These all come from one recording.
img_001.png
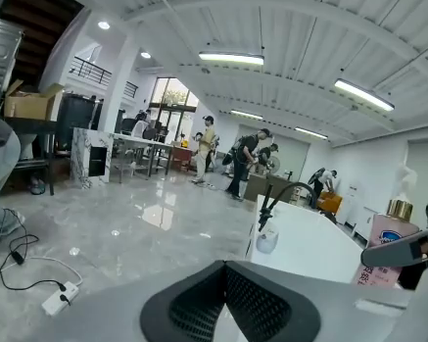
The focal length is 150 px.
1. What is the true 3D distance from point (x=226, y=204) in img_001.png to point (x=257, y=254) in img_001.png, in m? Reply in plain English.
The direct distance between point (x=226, y=204) in img_001.png and point (x=257, y=254) in img_001.png works out to 2.28 metres.
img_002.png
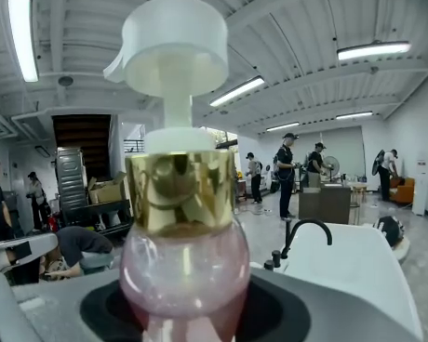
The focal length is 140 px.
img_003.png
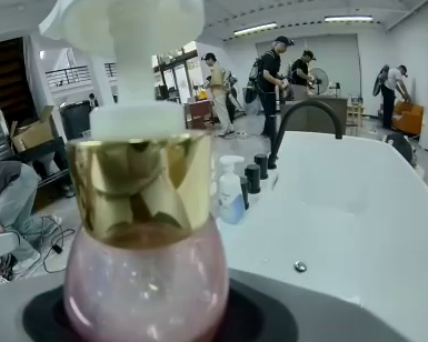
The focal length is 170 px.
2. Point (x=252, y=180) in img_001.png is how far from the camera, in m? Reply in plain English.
Seen from the camera, point (x=252, y=180) in img_001.png lies at a depth of 2.56 metres.
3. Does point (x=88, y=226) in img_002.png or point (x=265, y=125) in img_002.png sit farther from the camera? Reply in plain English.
Of point (x=88, y=226) in img_002.png and point (x=265, y=125) in img_002.png, the one farther from the camera is point (x=265, y=125) in img_002.png.
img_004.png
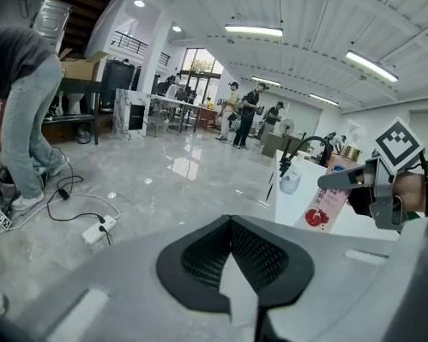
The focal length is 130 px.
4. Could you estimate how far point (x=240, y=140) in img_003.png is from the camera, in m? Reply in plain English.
Measured from the camera, point (x=240, y=140) in img_003.png is 3.28 metres away.
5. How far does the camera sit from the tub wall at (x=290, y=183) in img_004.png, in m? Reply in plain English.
The distance between the lens and the tub wall at (x=290, y=183) in img_004.png is 0.43 metres.
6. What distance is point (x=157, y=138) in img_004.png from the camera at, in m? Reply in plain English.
Point (x=157, y=138) in img_004.png lies at roughly 2.41 metres from the camera.
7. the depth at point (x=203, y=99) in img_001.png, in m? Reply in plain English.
The camera sees point (x=203, y=99) in img_001.png at a depth of 4.90 metres.
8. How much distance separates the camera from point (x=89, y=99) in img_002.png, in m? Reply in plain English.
The camera is separated from point (x=89, y=99) in img_002.png by 1.94 metres.
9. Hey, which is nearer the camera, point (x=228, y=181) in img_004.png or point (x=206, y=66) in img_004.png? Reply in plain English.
Measured from the camera, the closer of point (x=228, y=181) in img_004.png and point (x=206, y=66) in img_004.png is point (x=228, y=181) in img_004.png.
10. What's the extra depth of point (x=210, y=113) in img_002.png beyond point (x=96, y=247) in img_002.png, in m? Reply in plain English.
From the viewpoint, point (x=210, y=113) in img_002.png is farther than point (x=96, y=247) in img_002.png by approximately 3.11 metres.
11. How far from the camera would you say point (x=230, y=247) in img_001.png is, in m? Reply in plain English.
From the lens, point (x=230, y=247) in img_001.png is about 1.36 metres away.
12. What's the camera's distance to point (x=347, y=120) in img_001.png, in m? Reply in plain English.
The distance from the camera to point (x=347, y=120) in img_001.png is 3.29 metres.
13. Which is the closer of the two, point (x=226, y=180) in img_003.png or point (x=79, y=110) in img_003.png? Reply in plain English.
When point (x=226, y=180) in img_003.png and point (x=79, y=110) in img_003.png are compared by distance to the camera, the closer is point (x=226, y=180) in img_003.png.
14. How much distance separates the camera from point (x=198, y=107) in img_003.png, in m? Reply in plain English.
Seen from the camera, point (x=198, y=107) in img_003.png lies at a depth of 4.73 metres.
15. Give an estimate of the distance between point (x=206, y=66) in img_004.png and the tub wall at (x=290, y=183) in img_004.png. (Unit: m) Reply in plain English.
Point (x=206, y=66) in img_004.png and the tub wall at (x=290, y=183) in img_004.png are 5.73 metres apart.
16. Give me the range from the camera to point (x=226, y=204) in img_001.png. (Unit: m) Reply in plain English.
The z-distance from the camera to point (x=226, y=204) in img_001.png is 2.69 metres.
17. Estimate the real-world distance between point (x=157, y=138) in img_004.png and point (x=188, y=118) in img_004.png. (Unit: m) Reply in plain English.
From point (x=157, y=138) in img_004.png to point (x=188, y=118) in img_004.png it is 1.63 metres.
